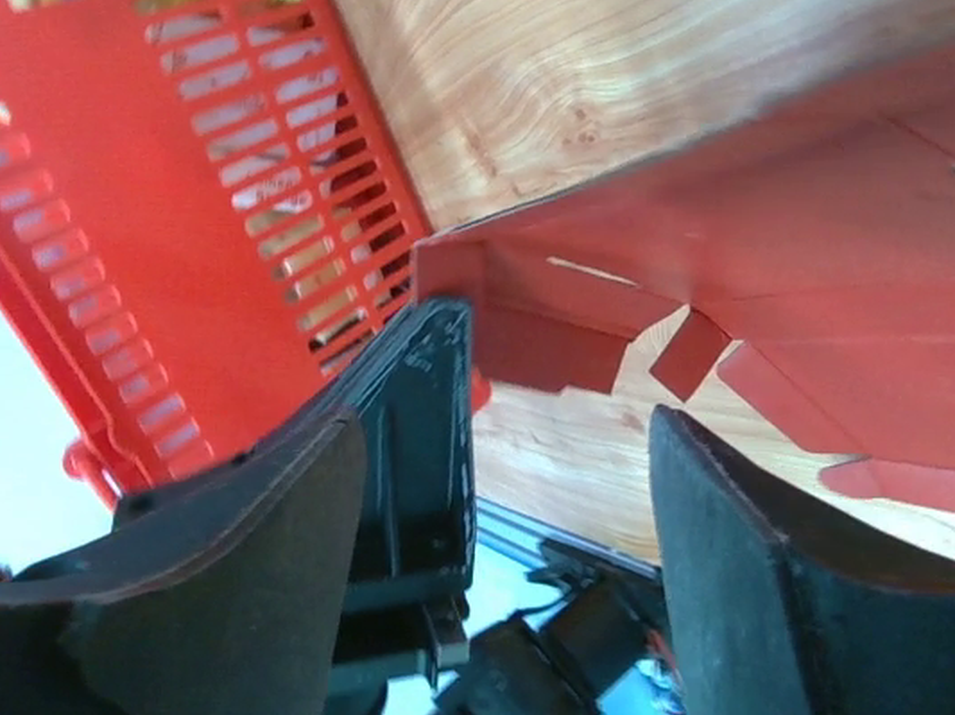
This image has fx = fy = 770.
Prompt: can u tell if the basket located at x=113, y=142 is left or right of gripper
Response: left

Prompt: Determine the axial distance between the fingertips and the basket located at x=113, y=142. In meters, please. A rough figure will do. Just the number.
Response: 0.23

